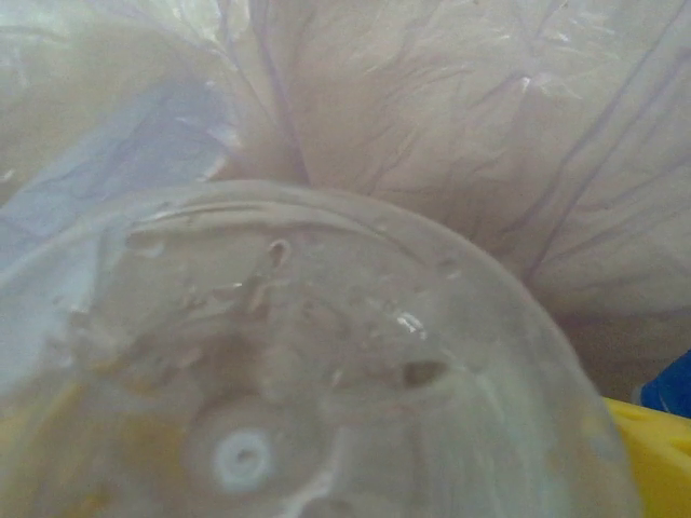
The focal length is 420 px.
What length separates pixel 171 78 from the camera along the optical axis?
227mm

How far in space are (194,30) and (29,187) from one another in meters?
0.153

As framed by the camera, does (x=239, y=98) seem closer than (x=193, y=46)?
No

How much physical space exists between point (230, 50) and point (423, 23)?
0.359 feet

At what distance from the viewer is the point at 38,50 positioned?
0.199 meters

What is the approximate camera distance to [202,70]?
0.228 meters

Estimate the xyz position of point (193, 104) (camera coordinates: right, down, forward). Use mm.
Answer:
(-89, -91, 245)

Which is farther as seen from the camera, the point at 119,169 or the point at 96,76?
the point at 119,169

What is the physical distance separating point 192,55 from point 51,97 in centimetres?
7.8

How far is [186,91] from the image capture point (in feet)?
0.776

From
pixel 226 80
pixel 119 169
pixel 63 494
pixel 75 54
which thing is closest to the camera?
pixel 63 494

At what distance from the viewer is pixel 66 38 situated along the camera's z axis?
0.650 ft

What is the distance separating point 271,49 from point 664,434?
234mm

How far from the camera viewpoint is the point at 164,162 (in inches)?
10.84

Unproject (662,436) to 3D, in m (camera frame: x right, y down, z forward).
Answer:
(0.053, 0.030, 0.071)

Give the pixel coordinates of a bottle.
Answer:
(292, 356)

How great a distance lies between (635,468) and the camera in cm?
7.1

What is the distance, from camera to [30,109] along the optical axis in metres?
0.222
